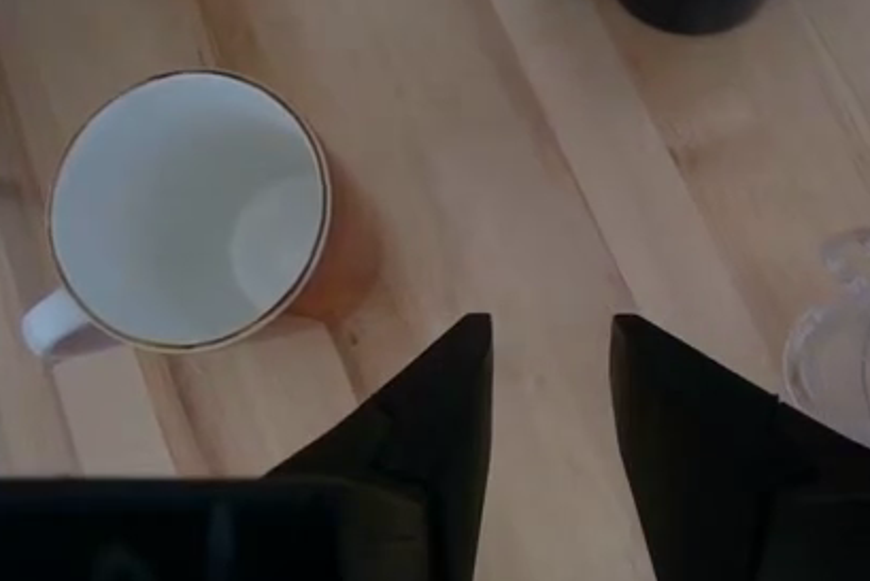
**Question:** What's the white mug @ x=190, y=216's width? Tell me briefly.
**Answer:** 9.4cm, roughly.

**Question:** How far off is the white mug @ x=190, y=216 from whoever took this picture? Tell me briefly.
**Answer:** Somewhere near 22.9cm.

